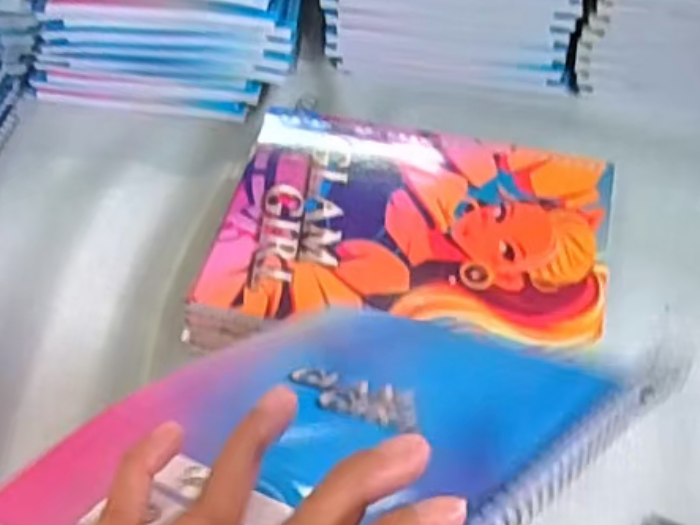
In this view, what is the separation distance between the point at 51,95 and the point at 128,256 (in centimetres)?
15.8

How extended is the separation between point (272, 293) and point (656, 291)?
21.8 centimetres

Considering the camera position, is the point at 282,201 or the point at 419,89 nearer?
the point at 282,201

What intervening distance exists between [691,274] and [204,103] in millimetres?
317

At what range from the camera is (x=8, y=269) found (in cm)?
50.4

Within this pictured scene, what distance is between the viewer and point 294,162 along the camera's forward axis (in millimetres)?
506

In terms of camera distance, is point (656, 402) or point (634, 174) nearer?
point (656, 402)

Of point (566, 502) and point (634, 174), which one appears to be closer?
point (566, 502)

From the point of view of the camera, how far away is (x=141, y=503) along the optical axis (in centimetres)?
25.9

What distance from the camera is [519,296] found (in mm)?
455

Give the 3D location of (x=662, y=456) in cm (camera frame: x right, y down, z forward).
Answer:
(15.0, 9.4, 45.4)

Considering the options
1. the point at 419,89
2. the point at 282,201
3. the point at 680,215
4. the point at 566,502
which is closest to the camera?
the point at 566,502

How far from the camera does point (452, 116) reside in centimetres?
62.3

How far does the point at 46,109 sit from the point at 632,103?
39.2 cm

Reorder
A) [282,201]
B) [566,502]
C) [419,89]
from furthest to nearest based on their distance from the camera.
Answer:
[419,89] > [282,201] > [566,502]

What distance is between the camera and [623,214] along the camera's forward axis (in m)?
0.545

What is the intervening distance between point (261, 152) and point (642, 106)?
0.851ft

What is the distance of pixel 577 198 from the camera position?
0.495 metres

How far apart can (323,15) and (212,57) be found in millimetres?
83

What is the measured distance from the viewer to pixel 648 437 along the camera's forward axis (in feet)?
1.511

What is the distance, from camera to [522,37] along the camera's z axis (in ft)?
1.914

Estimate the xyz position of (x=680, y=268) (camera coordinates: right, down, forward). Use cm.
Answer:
(18.4, 0.3, 52.7)

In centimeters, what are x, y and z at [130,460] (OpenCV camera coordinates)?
(-6.7, 6.0, 26.4)
